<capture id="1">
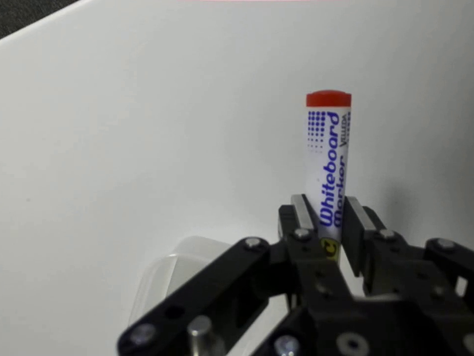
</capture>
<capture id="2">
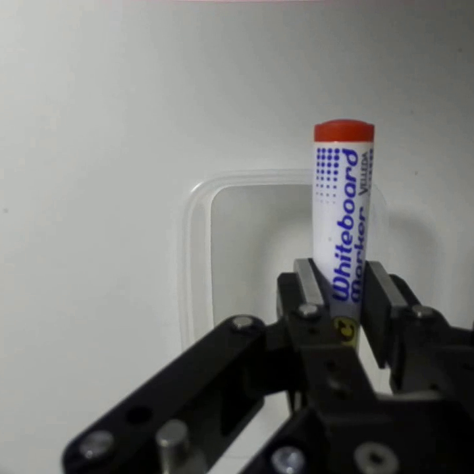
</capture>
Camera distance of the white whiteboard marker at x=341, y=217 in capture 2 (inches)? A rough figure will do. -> 6 inches
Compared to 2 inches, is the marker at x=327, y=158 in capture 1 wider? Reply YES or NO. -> NO
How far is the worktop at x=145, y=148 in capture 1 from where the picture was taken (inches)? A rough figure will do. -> 11 inches
